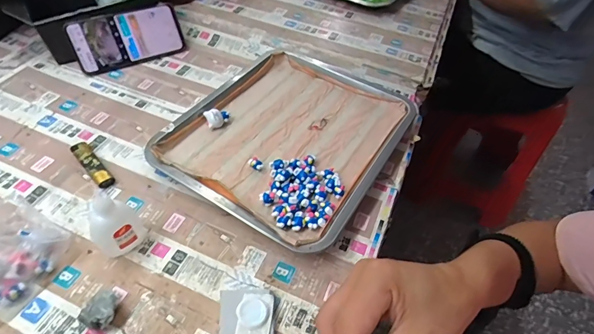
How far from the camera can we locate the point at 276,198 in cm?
43.2

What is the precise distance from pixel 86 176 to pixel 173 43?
0.906 ft

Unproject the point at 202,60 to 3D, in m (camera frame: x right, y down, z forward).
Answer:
(-0.156, -0.175, 0.603)

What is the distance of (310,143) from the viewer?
0.50m

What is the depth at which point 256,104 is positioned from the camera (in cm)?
54.9

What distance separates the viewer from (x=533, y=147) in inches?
44.12

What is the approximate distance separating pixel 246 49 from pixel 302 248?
15.31 inches

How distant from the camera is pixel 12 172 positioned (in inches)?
17.20

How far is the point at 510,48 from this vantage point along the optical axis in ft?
2.61

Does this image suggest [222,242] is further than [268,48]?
No

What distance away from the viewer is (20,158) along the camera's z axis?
452 mm

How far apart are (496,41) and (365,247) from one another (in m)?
0.65

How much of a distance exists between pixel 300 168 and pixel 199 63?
27.9 cm

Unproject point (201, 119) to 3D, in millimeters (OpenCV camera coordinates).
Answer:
(-131, -65, 502)

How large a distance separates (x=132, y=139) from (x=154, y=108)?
64 mm

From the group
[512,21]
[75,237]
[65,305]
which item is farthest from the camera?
[512,21]

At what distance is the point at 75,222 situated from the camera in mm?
400

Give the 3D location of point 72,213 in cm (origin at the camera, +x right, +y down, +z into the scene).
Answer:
(-24.9, 5.1, 40.7)

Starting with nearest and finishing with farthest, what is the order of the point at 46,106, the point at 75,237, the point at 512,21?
1. the point at 75,237
2. the point at 46,106
3. the point at 512,21

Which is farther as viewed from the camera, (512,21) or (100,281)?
(512,21)

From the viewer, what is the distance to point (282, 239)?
0.38m

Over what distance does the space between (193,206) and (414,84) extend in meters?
0.37

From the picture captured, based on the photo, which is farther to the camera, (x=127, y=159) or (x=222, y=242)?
(x=127, y=159)
